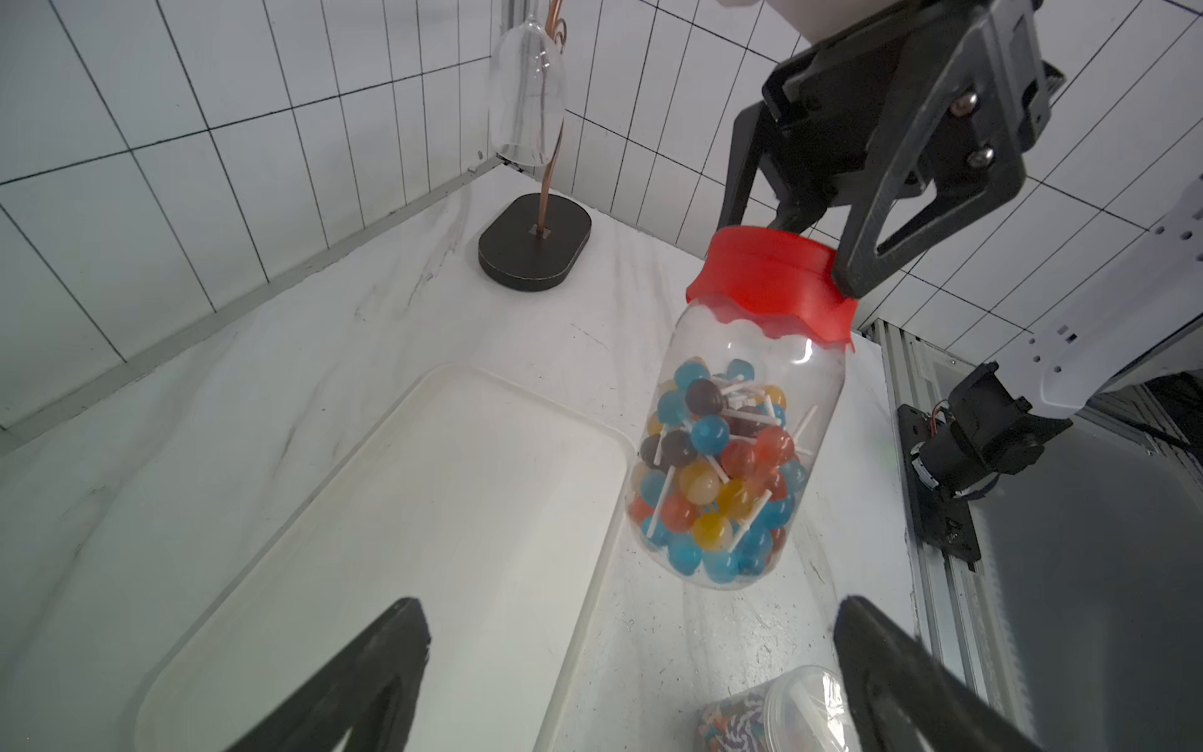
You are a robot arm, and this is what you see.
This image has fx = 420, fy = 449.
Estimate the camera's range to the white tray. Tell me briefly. Close to 13.2 inches.
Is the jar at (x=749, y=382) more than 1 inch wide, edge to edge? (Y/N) Y
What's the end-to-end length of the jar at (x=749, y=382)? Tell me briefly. Best guess, 5.0 inches.
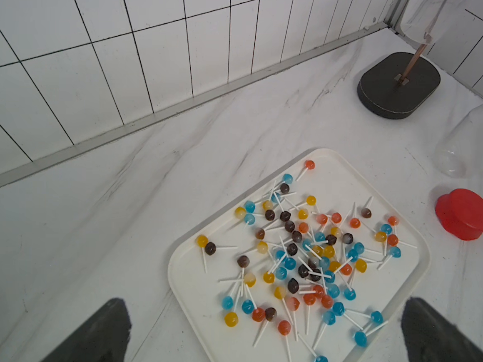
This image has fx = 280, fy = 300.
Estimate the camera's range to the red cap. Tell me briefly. Close to 15.9 inches.
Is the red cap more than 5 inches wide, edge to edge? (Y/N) N
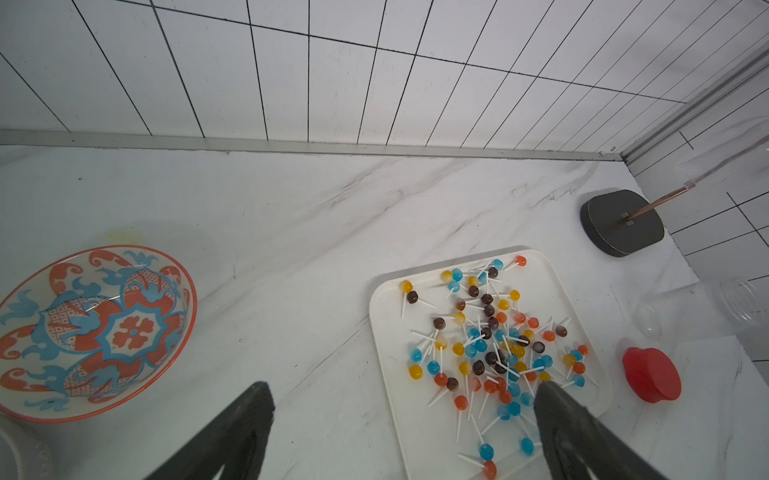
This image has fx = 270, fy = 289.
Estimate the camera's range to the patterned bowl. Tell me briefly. Close to 9.0 inches.
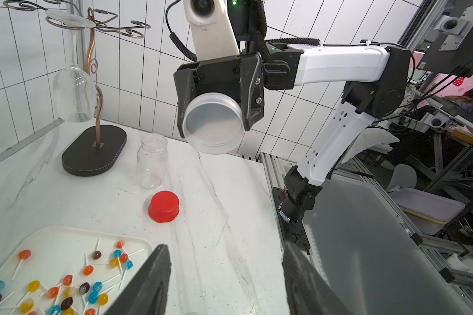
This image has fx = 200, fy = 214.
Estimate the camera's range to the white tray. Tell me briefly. Close to 14.2 inches.
